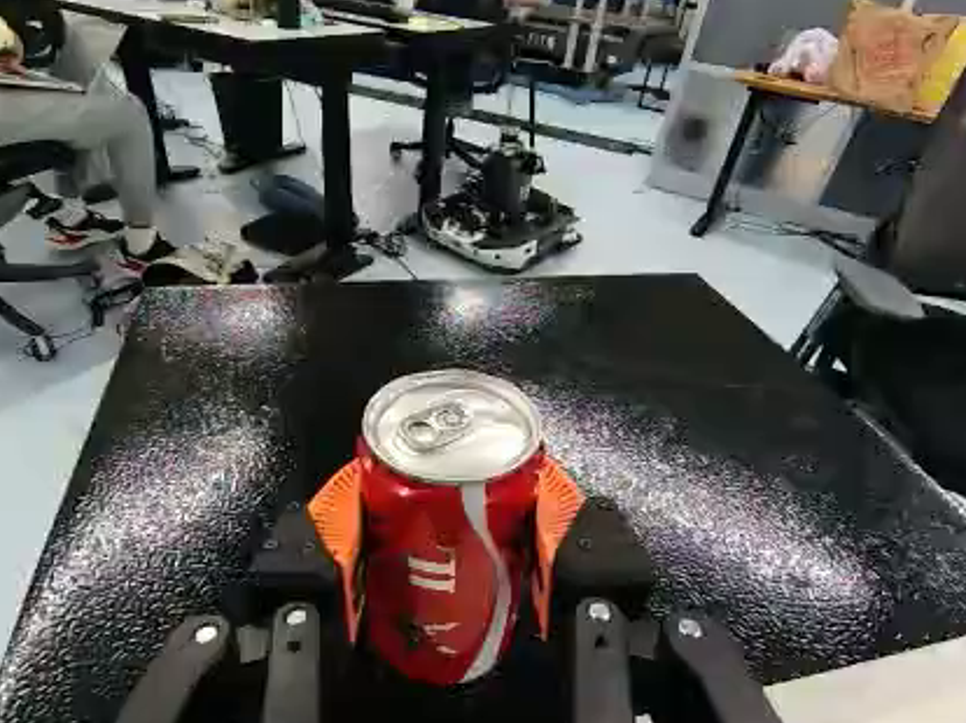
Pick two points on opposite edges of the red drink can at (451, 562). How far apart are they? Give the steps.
Actual span ~ 11.0 cm
Opposite edges: (451, 371), (451, 682)
Apparent span = 682 - 371 = 311 px
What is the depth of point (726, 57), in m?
2.822
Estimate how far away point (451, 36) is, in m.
1.822
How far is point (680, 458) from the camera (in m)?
0.318
